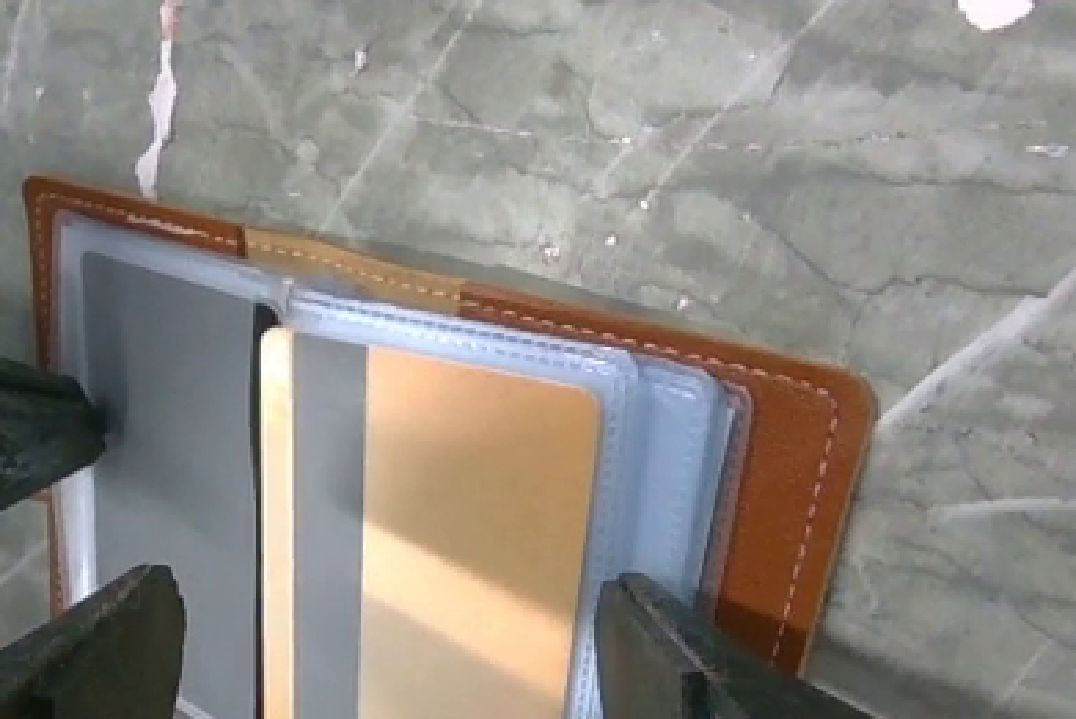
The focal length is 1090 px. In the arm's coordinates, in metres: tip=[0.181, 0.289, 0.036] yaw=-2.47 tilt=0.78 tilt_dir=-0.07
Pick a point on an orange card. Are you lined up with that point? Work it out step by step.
Orange card: at (452, 604)
Spot straight below the gripper: (463, 545)
Offset right in the picture ≈ -0.002 m
Offset up in the picture ≈ -0.010 m
Picture right, in the arm's axes = (cos(yaw), sin(yaw)) = (cos(-2.47), sin(-2.47)) = (-0.783, -0.622)
Picture up, in the arm's axes = (-sin(yaw), cos(yaw)) = (0.622, -0.783)
Move = offset right × picture right + offset up × picture up = -0.002 × (-0.783, -0.622) + (-0.010) × (0.622, -0.783) = (-0.005, 0.009) m
Goal = tip + move = (0.181, 0.289) + (-0.005, 0.009) = (0.176, 0.298) m
Length of the move = √((-0.005)² + 0.009²) = 0.010 m
Lined up (within 0.02 m)? 0.010 < 0.02, so yes
